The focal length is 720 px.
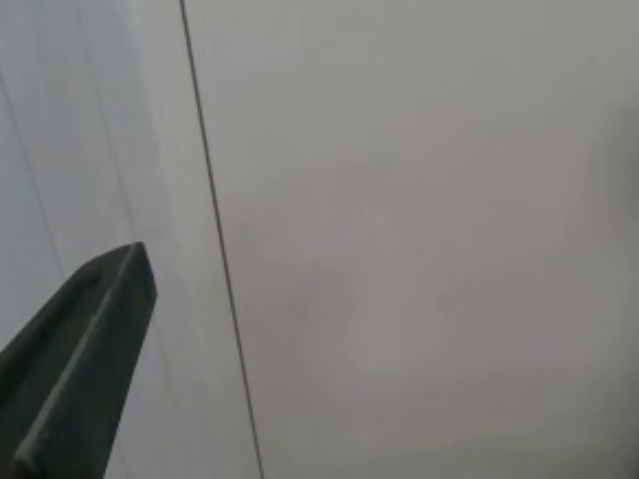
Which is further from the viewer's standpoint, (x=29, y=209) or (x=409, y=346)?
(x=409, y=346)

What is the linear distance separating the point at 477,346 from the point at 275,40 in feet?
1.054

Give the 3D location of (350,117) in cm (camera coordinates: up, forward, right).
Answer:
(8.8, 53.2, 2.4)

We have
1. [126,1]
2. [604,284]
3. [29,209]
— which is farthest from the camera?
[604,284]

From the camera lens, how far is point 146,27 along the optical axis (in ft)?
1.625

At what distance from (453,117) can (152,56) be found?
0.711ft

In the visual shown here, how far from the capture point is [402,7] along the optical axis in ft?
1.616

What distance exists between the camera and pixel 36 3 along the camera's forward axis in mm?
342

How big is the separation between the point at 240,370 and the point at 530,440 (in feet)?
0.999

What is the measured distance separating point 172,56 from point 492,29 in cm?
22.1

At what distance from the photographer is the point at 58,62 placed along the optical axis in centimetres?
36.3

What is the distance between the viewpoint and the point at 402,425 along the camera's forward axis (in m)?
0.692

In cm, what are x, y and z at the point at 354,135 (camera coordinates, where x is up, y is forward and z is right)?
(7.7, 53.9, 2.8)

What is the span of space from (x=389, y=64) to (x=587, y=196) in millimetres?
194

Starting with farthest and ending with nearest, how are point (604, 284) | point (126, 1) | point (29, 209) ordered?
point (604, 284)
point (126, 1)
point (29, 209)

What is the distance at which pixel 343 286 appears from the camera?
1.994ft

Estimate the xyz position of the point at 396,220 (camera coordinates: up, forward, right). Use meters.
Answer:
(0.014, 0.576, 0.063)

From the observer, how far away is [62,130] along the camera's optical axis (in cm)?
36.2

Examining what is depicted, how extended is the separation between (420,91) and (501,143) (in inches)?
3.01

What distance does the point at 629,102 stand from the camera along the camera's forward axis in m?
0.525

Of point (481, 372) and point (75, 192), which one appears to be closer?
point (75, 192)

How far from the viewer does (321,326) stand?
0.628 m

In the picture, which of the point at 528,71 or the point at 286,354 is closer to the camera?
the point at 528,71
